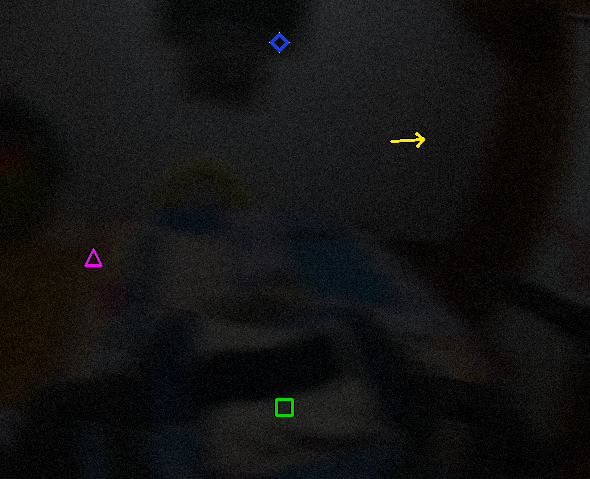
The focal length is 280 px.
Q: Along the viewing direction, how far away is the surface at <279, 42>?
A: 1.20 m
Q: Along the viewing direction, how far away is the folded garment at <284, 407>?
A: 0.25 m
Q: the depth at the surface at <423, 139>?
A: 1.77 m
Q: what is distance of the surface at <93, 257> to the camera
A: 0.59 m
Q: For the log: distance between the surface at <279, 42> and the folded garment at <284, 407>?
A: 1.56 m
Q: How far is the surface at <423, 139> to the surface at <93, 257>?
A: 2.05 m
